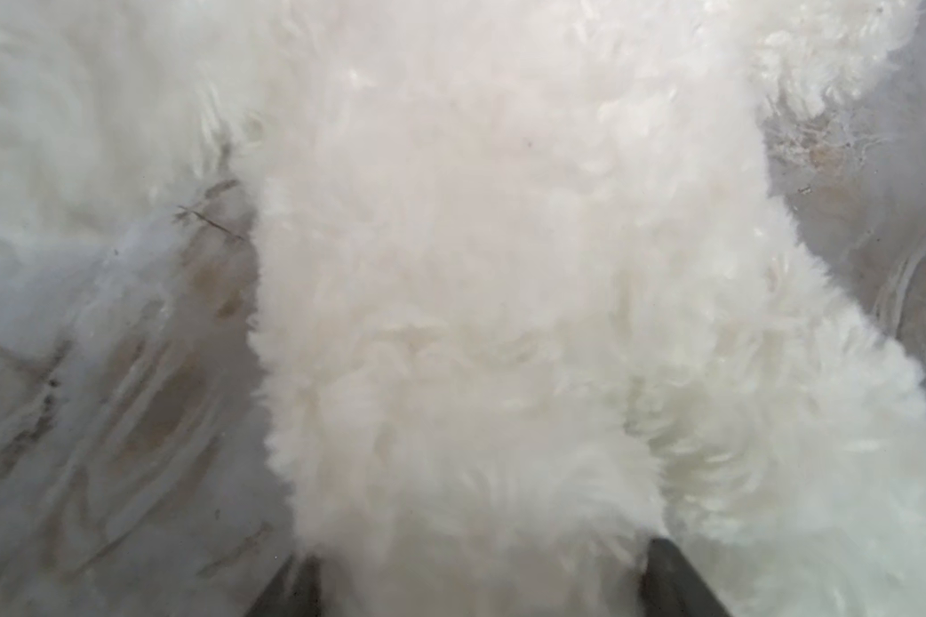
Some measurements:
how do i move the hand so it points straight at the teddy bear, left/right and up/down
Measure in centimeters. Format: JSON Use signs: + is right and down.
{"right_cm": -2.3, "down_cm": -7.4}

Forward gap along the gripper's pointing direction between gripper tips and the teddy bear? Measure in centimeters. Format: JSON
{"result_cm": 6.8}

